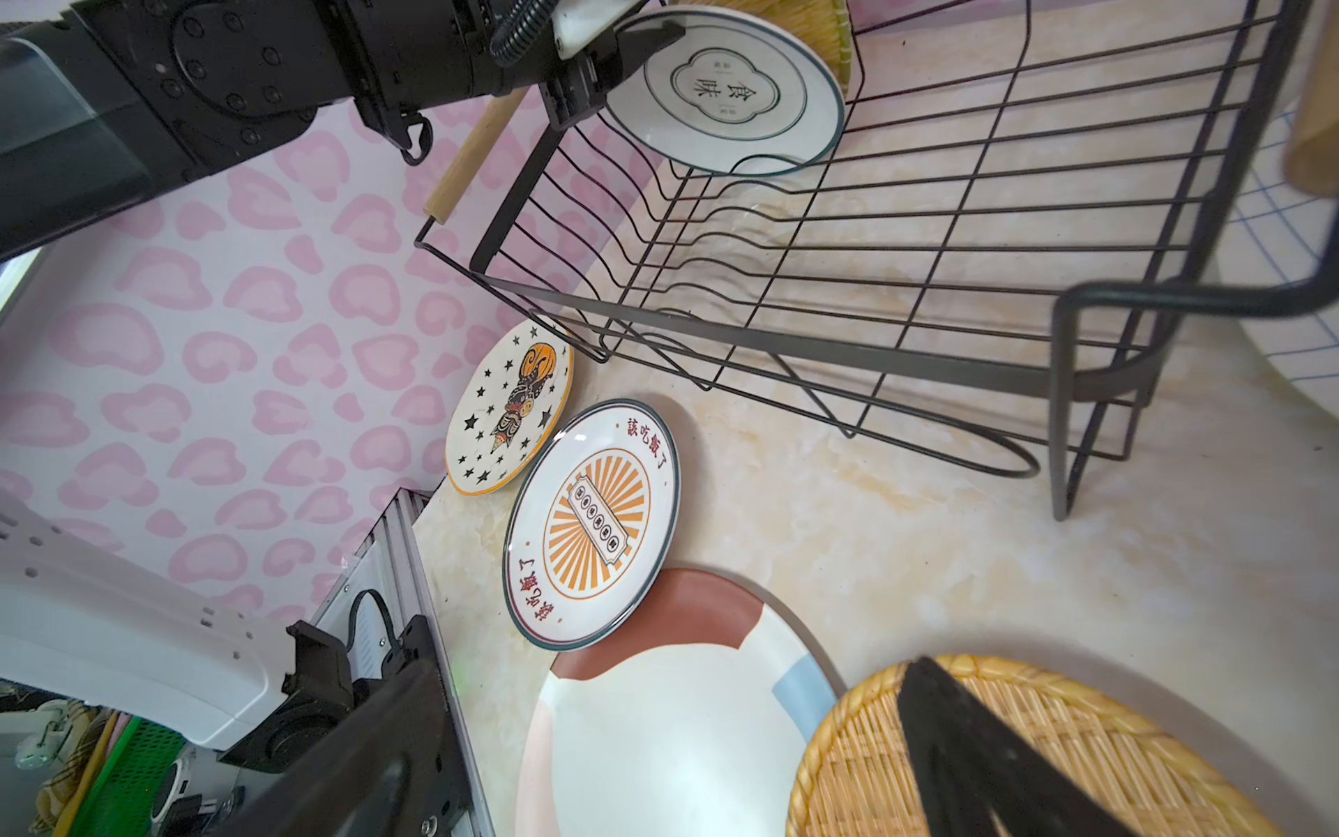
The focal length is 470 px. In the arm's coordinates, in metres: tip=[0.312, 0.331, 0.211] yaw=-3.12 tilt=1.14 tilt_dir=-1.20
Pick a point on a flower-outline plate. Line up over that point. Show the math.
Flower-outline plate: at (724, 95)
Where the gripper would land: (901, 714)
Offset right in the image ≈ -0.005 m
Offset up in the image ≈ 0.386 m
Image right, in the arm's axes = (cos(yaw), sin(yaw)) = (cos(-3.12), sin(-3.12)) = (-1.000, -0.022)
Image up, in the arm's axes = (-sin(yaw), cos(yaw)) = (0.022, -1.000)
Move = offset right · image right + offset up · image up = -0.005 · (-1.000, -0.022) + 0.386 · (0.022, -1.000) = (0.013, -0.386) m
Target = tip + move = (0.312, 0.331) + (0.013, -0.386) = (0.325, -0.055) m
Length of the move = √(0.013² + (-0.386)²) = 0.386 m
Lined up before the move (within 0.02 m)? 0.386 ≥ 0.02, so no
